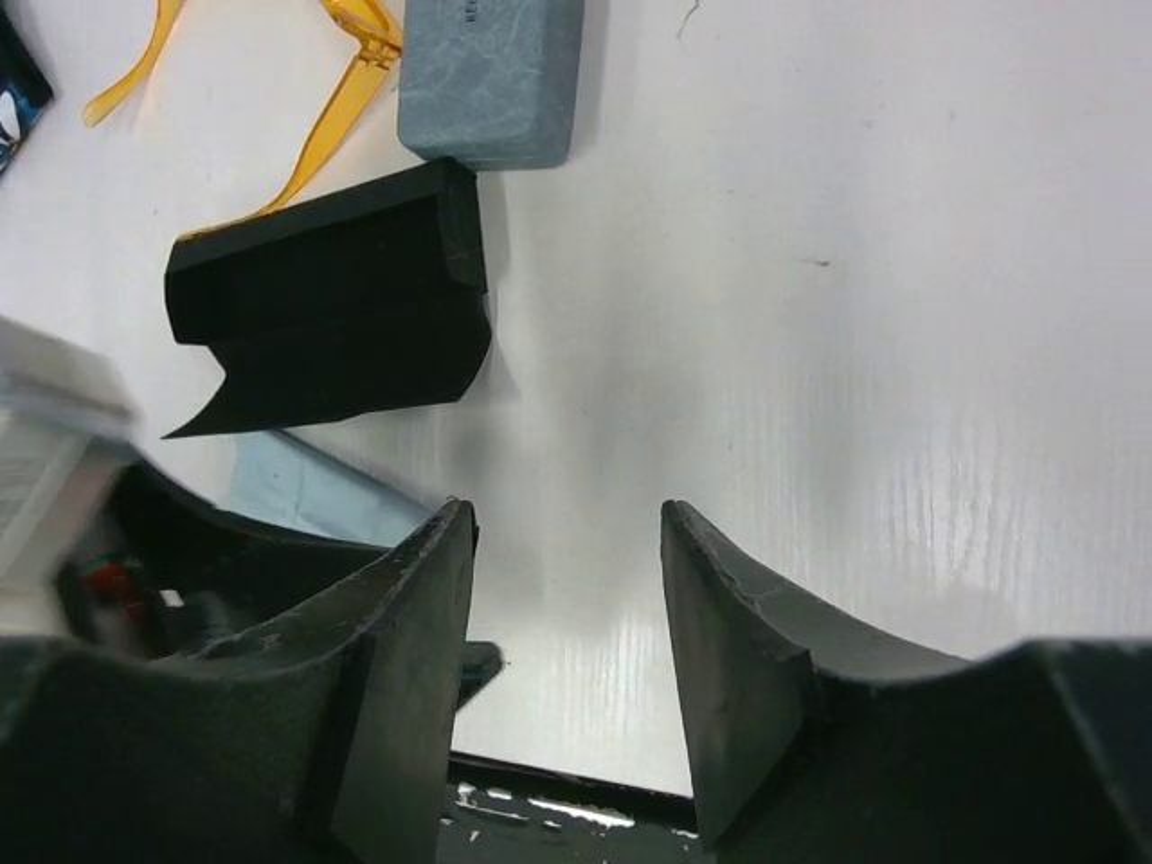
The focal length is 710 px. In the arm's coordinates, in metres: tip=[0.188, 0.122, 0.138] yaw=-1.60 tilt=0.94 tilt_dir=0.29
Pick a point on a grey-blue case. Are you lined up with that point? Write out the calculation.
Grey-blue case: pixel (490, 67)
Going straight down, the gripper lands at: (703, 473)
Gap right in the image ≈ -0.071 m
Gap up in the image ≈ 0.152 m
Image right, in the arm's axes = (cos(yaw), sin(yaw)) = (cos(-1.60), sin(-1.60)) = (-0.029, -1.000)
Image up, in the arm's axes = (-sin(yaw), cos(yaw)) = (1.000, -0.029)
Move = gap right · image right + gap up · image up = -0.071 · (-0.029, -1.000) + 0.152 · (1.000, -0.029) = (0.154, 0.067) m
Goal = tip + move = (0.188, 0.122) + (0.154, 0.067) = (0.342, 0.189) m
Distance to move = √(0.154² + 0.067²) = 0.168 m
Lined up (within 0.02 m)? 0.168 ≥ 0.02, so no
